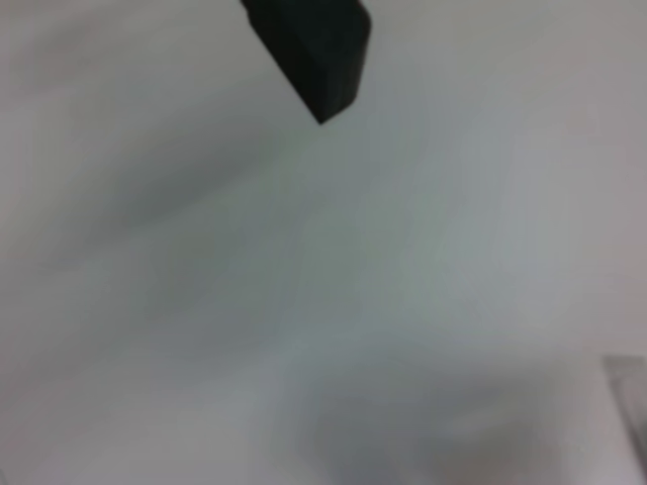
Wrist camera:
Prompt: What distance separates the spot at pixel (261, 151) from the camera? Tell me briefly.
Response: 221 mm or so.

Prompt: Give the depth of the spot at pixel (235, 417) relative to the camera. Tell me briefly.
Response: Somewhere near 201 mm.

Prompt: Camera distance of the spot at pixel (457, 347)? Answer in a sentence.
Response: That's 202 mm.

Prompt: The spot at pixel (125, 197) is how far from the camera? Tell me briefly.
Response: 219 mm or so.

Prompt: Range to the spot at pixel (362, 350)? Answer in a sentence.
Response: It's 203 mm away.

Prompt: Please give distance of the spot at pixel (261, 151) from the spot at pixel (125, 197). Tell me briefly.
Response: approx 51 mm

